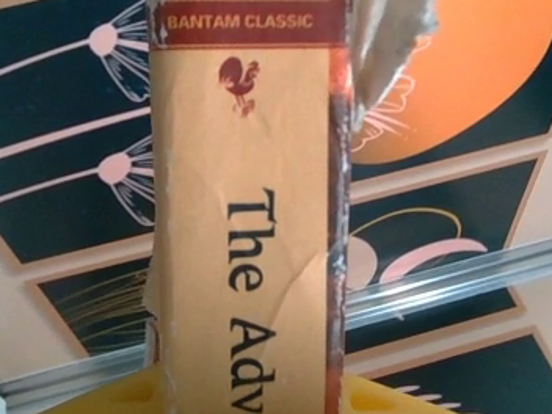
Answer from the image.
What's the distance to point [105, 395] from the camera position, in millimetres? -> 81 mm
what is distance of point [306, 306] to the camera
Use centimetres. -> 6.6 cm
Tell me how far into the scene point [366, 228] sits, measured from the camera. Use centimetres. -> 77.7 cm
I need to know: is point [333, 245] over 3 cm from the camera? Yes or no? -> yes
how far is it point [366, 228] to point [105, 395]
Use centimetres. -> 70.9 cm
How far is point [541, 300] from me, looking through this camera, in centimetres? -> 89.3 cm
